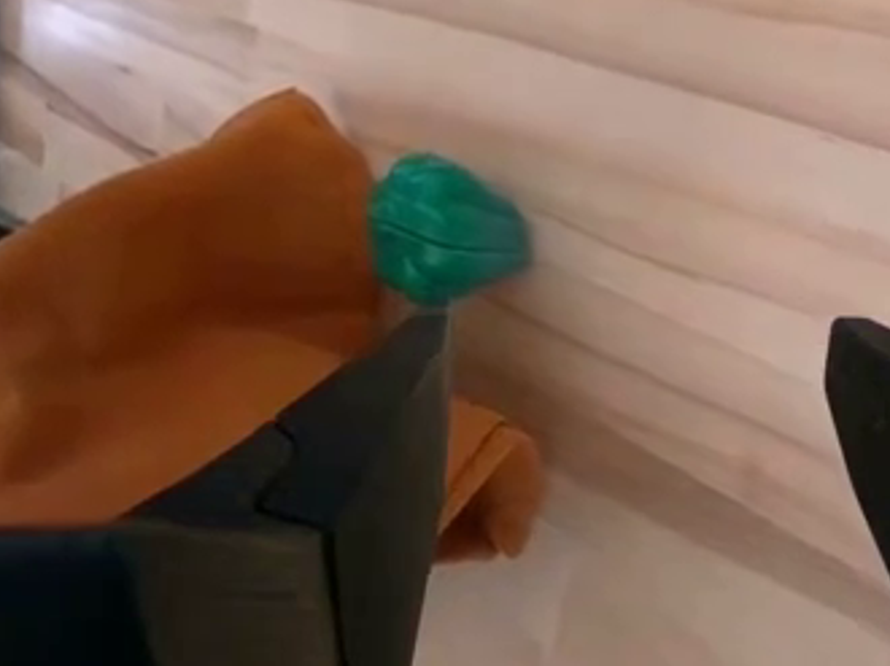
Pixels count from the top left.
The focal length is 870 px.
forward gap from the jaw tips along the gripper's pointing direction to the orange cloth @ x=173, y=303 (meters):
0.15
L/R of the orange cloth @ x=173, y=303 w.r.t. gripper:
left
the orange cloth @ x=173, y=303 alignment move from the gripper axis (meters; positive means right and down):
(-0.13, 0.07)
